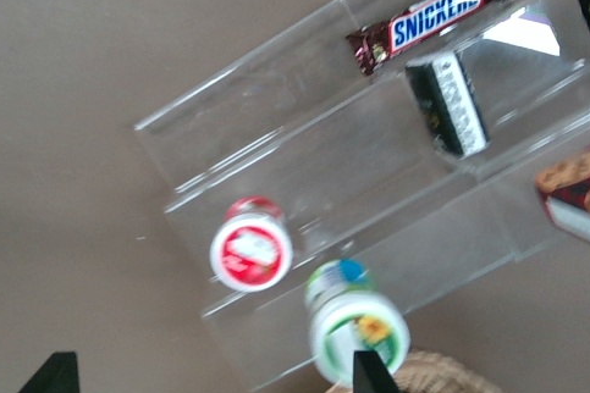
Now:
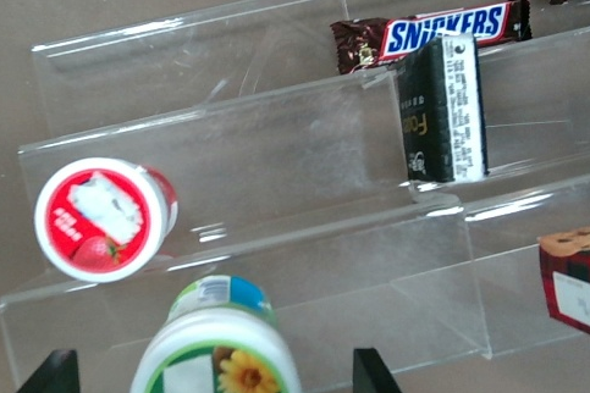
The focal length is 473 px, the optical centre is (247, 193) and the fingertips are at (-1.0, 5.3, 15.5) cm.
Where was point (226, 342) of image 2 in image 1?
[354, 314]
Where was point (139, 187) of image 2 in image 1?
[269, 229]
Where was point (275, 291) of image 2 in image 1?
[367, 259]
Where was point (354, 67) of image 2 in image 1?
[373, 66]
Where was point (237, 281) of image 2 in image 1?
[343, 263]
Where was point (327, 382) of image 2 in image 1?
[416, 303]
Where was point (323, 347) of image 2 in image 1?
[407, 284]
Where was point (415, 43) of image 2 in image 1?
[415, 32]
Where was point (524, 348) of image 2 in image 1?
[540, 248]
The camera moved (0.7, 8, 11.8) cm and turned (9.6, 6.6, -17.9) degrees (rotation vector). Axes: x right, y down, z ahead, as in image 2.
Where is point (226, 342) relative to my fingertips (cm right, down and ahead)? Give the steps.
In image 1: (354, 314)
Lens distortion: small
Without the rotation = (354, 314) rotated by (-9.6, -6.6, 17.9) degrees = (247, 420)
Shift in y = 420 − 342 = 78 px
Pixels from centre = 420 − 193 = 227 px
Depth = (focal length × move down − pixels from centre × move ahead) ÷ shift = (473 × 8 − 227 × 11.8) ÷ 78 = (3784 − 2678.6) ÷ 78 = 1105.4 ÷ 78 = 14.2 cm
Right of the camera = (x − centre x) × depth ÷ focal length = (226 − 247) × 14.2 ÷ 473 = -0.6 cm
Down from the camera = (y − centre y) × depth ÷ focal length = (342 − 193) × 14.2 ÷ 473 = 4.5 cm
From the fingertips = (right, down, depth) − fingertips = (-0.6, 4.5, 14.2) − (-1.0, 5.3, 15.5) = (0.4, -0.8, -1.3) cm
Between the fingers? maybe
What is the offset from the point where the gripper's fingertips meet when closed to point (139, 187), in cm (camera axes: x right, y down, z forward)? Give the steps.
In image 1: (269, 229)
Lens distortion: small
Without the rotation = (269, 229) rotated by (-9.6, -6.6, 17.9) degrees = (190, 306)
Shift in y = 306 − 187 = 119 px
Pixels from centre = 306 − 193 = 113 px
Depth = (focal length × move down − pixels from centre × move ahead) ÷ shift = (473 × 8 − 113 × 11.8) ÷ 119 = (3784 − 1333.4) ÷ 119 = 2450.6 ÷ 119 = 20.6 cm
Right of the camera = (x − centre x) × depth ÷ focal length = (139 − 247) × 20.6 ÷ 473 = -4.7 cm
Down from the camera = (y − centre y) × depth ÷ focal length = (187 − 193) × 20.6 ÷ 473 = -0.3 cm
From the fingertips = (right, down, depth) − fingertips = (-4.7, -0.3, 20.6) − (-1.0, 5.3, 15.5) = (-3.7, -5.6, 5.1) cm
Between the fingers? no
